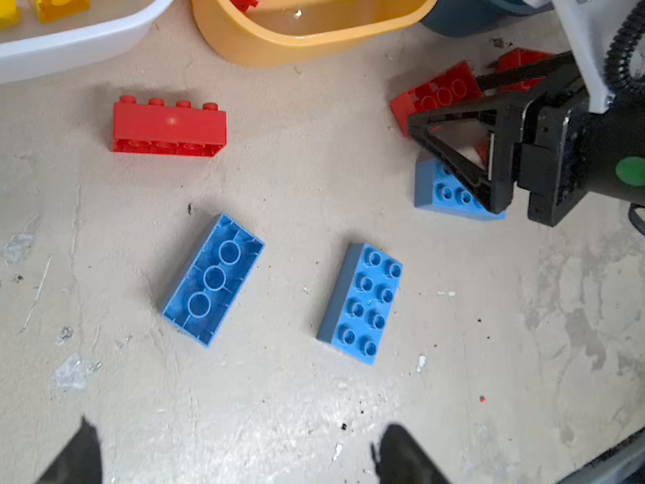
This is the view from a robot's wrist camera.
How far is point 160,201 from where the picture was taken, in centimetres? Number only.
26.7

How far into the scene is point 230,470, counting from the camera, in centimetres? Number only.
28.1

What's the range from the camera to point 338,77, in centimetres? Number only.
32.6

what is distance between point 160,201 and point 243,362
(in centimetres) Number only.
10.3

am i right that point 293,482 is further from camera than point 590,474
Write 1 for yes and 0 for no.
0

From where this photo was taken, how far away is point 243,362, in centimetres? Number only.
28.7

